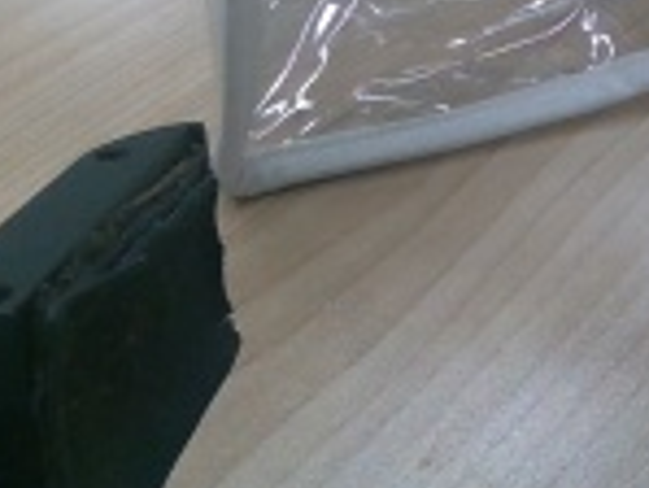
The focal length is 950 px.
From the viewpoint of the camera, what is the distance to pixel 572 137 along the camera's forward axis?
208mm

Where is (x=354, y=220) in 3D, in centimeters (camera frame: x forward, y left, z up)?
(21.0, -0.7, 0.5)

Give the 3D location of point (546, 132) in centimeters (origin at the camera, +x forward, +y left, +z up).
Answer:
(21.0, -5.1, 2.5)

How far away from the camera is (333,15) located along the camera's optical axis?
0.789 feet

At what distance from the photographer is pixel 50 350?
0.077 metres

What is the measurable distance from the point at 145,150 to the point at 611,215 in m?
0.123

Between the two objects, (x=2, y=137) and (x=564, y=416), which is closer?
(x=564, y=416)

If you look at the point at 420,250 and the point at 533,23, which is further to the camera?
the point at 533,23

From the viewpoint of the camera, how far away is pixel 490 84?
219mm

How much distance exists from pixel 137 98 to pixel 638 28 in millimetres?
123

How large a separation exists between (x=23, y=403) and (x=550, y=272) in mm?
135

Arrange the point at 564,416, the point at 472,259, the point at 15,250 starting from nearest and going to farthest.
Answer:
1. the point at 15,250
2. the point at 564,416
3. the point at 472,259

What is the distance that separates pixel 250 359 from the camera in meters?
0.198

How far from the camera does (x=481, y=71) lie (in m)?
0.222

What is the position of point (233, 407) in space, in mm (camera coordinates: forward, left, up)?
(194, 17, -32)

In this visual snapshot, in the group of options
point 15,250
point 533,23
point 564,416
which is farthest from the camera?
point 533,23

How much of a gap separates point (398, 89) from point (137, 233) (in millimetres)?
142

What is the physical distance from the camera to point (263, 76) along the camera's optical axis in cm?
23.5

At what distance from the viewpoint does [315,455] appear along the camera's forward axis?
7.28 inches

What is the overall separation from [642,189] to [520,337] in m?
0.044

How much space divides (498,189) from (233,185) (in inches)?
2.31

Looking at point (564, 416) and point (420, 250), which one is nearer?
point (564, 416)

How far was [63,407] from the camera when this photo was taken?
0.079 metres
